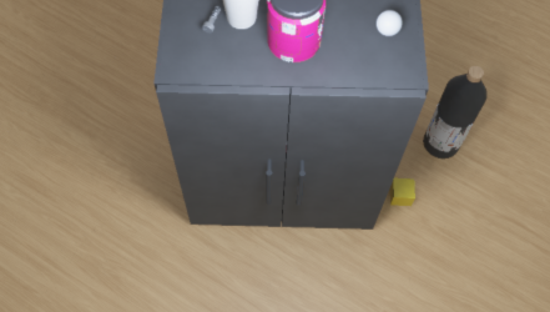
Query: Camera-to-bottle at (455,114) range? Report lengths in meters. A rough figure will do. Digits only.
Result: 1.5
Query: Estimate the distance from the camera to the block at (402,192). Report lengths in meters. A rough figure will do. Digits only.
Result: 1.6
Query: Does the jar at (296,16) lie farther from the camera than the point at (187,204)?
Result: No
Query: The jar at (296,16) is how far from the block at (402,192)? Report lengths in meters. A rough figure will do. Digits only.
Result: 0.7
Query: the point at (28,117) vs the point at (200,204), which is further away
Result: point at (28,117)
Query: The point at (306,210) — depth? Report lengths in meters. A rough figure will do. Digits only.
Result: 1.5
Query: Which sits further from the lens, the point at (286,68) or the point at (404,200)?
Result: point at (404,200)
